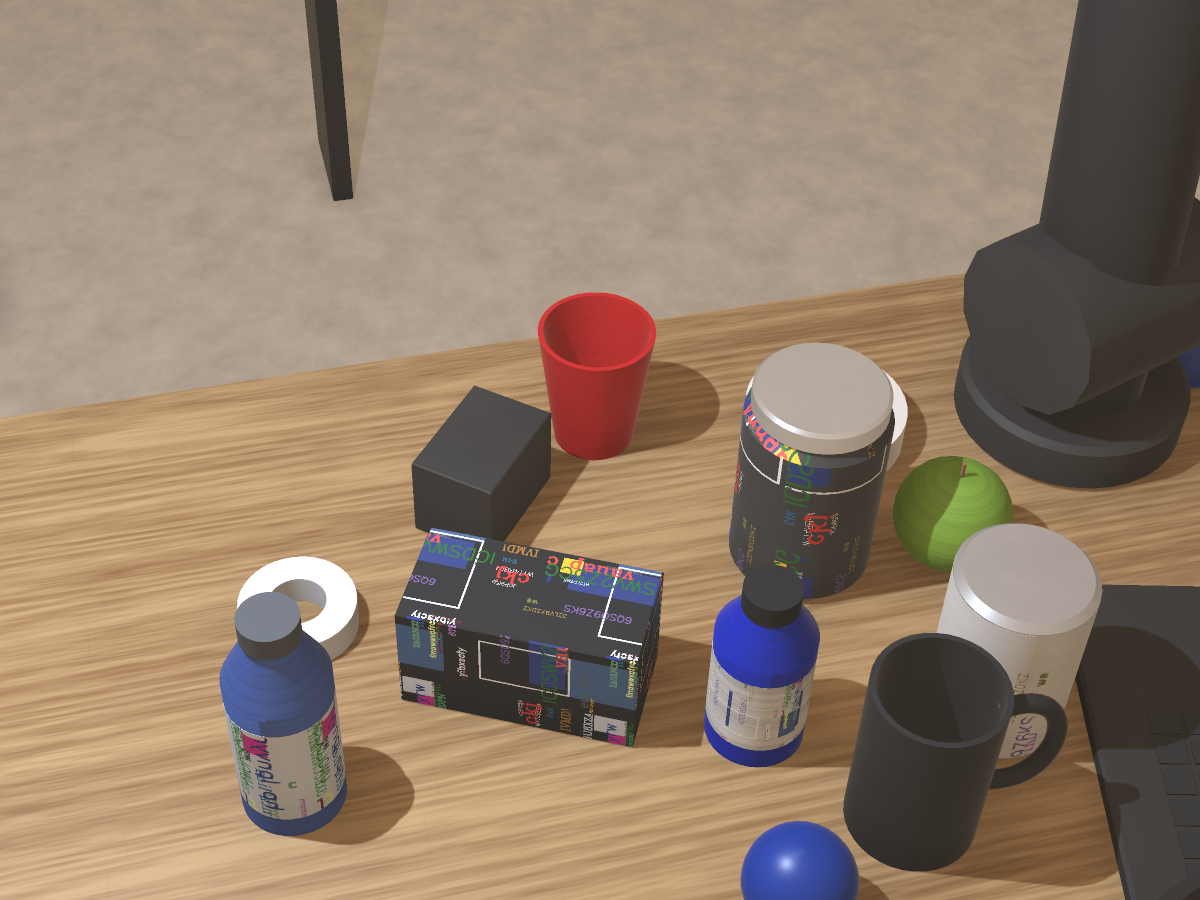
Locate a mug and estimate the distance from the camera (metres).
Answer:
[927, 781], 0.871 metres

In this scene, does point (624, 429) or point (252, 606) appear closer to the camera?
point (252, 606)

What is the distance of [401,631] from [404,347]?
167.8 cm

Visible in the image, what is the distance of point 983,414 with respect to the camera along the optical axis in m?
1.120

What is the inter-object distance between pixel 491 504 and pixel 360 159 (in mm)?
1965

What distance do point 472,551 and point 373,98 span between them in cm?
217.1

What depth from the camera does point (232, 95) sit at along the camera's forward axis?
9.922 ft

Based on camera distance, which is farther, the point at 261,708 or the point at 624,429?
the point at 624,429

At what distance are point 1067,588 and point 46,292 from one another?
6.731ft

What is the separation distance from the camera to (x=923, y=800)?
882 millimetres

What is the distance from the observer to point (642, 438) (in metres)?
1.138

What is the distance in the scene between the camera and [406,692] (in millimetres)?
986

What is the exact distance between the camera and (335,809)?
3.071ft

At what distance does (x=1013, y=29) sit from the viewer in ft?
10.589

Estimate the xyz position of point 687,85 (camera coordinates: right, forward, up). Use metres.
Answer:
(0.146, 3.079, 0.607)

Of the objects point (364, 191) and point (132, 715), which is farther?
point (364, 191)

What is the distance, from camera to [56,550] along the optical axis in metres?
1.061

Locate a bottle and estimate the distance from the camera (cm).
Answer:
(761, 670), 91.2 cm

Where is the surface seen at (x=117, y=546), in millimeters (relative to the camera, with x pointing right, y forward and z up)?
(-278, 1064, -56)
